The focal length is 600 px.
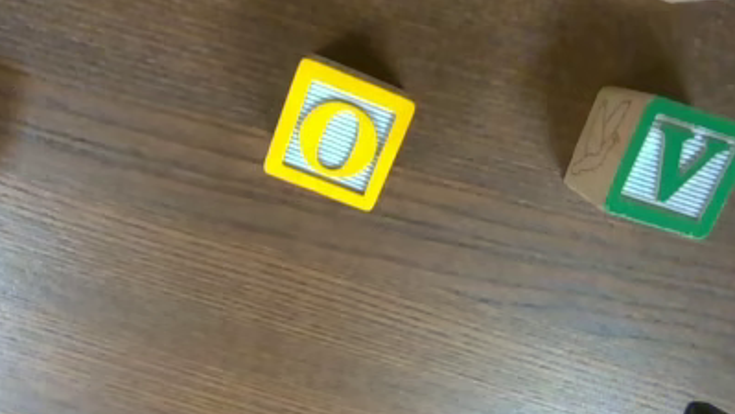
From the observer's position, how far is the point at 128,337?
19.8 centimetres

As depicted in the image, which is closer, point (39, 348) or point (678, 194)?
point (678, 194)

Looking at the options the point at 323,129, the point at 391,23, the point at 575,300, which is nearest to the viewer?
the point at 323,129

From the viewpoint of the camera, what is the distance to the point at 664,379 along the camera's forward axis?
204 mm

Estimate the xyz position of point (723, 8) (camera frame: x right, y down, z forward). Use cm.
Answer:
(9.9, -5.5, 17.3)

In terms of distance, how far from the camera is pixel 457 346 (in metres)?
0.200

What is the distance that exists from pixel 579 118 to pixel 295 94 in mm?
86

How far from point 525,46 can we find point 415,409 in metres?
0.124

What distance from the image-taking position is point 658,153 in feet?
0.498

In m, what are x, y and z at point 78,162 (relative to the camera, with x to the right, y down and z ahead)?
(-0.090, -0.014, 0.182)

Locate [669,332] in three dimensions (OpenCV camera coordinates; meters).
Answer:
(0.100, 0.042, 0.199)

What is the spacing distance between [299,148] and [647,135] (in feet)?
0.282

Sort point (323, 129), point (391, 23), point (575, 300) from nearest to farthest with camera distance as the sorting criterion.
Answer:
1. point (323, 129)
2. point (391, 23)
3. point (575, 300)

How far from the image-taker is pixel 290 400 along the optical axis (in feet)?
0.672

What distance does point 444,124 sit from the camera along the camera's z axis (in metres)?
0.180

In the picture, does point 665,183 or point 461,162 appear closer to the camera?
point 665,183

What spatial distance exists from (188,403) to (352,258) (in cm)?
8.0

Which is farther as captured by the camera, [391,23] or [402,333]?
[402,333]

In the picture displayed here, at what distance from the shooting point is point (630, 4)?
17.2 centimetres

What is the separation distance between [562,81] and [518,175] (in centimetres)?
3.0

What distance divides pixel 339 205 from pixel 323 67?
5.3cm

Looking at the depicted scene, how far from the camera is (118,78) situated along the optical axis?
0.175m

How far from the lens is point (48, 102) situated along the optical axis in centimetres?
17.7
